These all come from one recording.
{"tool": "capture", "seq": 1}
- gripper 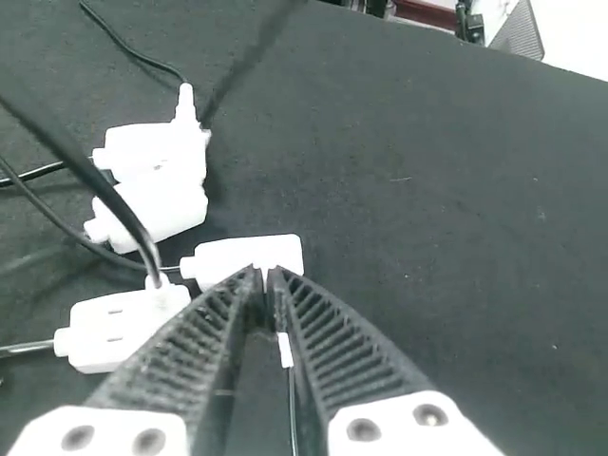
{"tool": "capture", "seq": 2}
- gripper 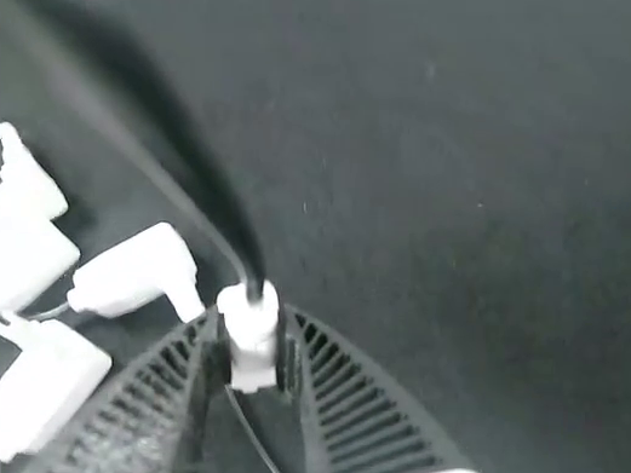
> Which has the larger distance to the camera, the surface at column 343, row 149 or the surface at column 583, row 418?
surface at column 343, row 149
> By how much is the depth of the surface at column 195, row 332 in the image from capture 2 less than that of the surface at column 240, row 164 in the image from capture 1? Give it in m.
0.135
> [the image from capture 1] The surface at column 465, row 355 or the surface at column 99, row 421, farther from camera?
surface at column 465, row 355
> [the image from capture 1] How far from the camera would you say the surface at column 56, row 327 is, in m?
0.192
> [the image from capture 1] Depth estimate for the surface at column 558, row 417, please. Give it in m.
0.202
